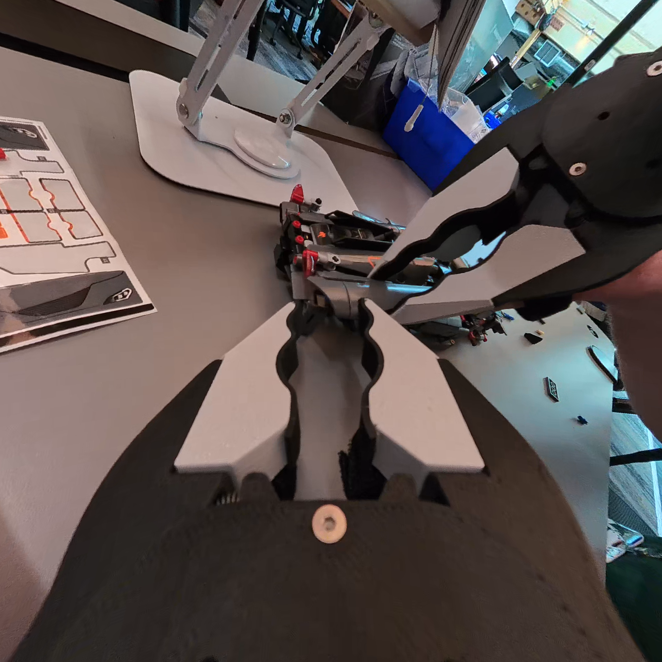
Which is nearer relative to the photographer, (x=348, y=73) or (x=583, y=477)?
(x=583, y=477)

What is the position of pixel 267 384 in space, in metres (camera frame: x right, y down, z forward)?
(-0.019, 0.016, 0.083)

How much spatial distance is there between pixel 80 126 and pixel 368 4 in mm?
229

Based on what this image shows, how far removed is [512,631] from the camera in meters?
0.038

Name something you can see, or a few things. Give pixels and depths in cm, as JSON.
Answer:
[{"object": "sticker sheet", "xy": [53, 232], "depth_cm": 15.3}, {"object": "blue bin", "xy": [422, 143], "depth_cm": 54.4}]

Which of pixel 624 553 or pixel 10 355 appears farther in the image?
pixel 624 553

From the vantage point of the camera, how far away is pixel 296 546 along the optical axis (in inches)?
1.83

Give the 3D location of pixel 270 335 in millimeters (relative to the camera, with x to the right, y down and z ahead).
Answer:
(-23, 2, 105)

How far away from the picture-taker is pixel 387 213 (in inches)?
15.70

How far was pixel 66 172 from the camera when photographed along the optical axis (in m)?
0.176

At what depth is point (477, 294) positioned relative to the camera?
142 mm

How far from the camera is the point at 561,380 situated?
39.7 cm

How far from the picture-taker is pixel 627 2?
352.4cm

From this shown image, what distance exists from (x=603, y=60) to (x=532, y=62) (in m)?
0.886

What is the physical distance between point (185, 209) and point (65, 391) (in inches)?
5.86

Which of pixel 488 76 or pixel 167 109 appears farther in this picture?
pixel 488 76

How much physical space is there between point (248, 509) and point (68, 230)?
0.637 ft

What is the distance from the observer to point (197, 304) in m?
0.175
